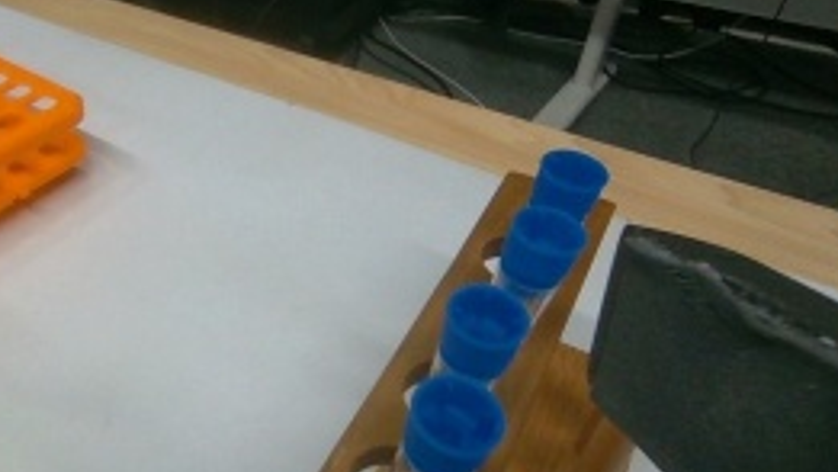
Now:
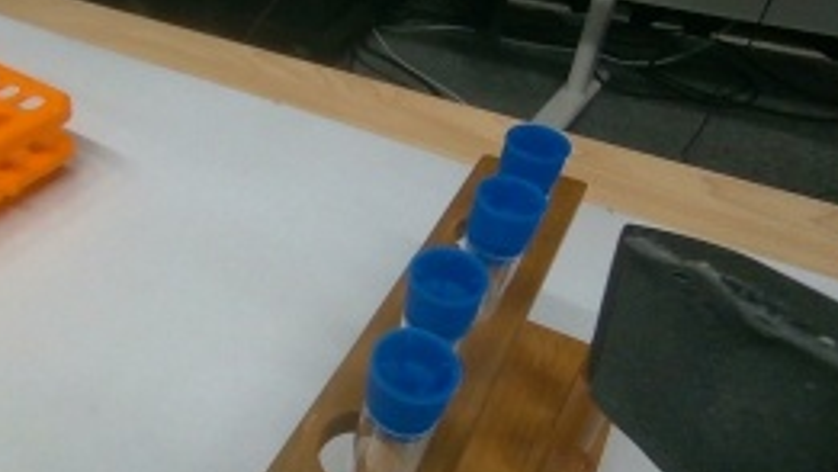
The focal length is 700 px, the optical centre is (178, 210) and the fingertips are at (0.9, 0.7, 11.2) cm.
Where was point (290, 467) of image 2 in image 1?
out of view
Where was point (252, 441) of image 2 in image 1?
[270, 456]
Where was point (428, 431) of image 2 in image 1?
out of view
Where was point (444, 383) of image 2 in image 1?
[487, 434]
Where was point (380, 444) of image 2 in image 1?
out of view
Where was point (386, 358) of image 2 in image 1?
[427, 404]
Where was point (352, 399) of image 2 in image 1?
[384, 434]
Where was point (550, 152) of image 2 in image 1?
[587, 180]
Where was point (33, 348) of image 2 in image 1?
[45, 356]
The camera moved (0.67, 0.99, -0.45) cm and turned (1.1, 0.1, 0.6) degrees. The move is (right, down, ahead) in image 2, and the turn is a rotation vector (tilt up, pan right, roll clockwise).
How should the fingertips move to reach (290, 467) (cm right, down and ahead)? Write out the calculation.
Match in image 1: out of view, so can't triangulate
Estimated depth ~ 15.8 cm
Right of the camera = (x - centre x) * depth / focal length = (290 - 178) * 15.8 / 700 = 2.5 cm
Down from the camera = (y - centre y) * depth / focal length = (467 - 210) * 15.8 / 700 = 5.8 cm
From the fingertips = (right, down, depth) - fingertips = (2.5, 5.8, 15.8) - (0.9, 0.7, 11.2) = (1.6, 5.1, 4.6) cm
Between the fingers? no
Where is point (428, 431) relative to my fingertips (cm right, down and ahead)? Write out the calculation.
Match in image 1: out of view, so can't triangulate
Estimated depth ~ 13.3 cm
Right of the camera = (x - centre x) * depth / focal length = (428 - 178) * 13.3 / 700 = 4.8 cm
Down from the camera = (y - centre y) * depth / focal length = (431 - 210) * 13.3 / 700 = 4.2 cm
From the fingertips = (right, down, depth) - fingertips = (4.8, 4.2, 13.3) - (0.9, 0.7, 11.2) = (3.9, 3.5, 2.1) cm
Between the fingers? no
